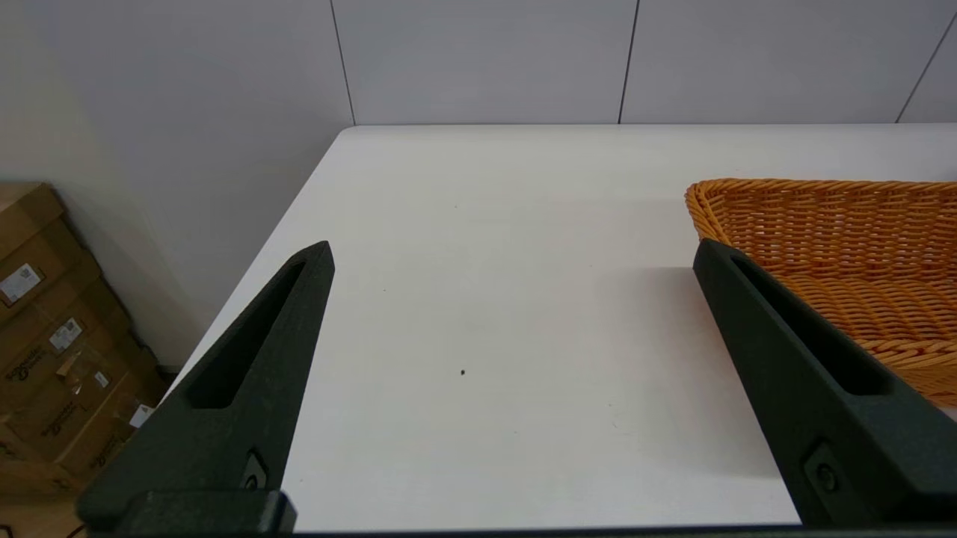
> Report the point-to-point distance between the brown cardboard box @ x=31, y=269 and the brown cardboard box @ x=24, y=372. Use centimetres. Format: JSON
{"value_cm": 18.7}
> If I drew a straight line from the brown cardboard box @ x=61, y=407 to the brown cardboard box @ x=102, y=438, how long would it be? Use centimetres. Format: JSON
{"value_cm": 14.7}
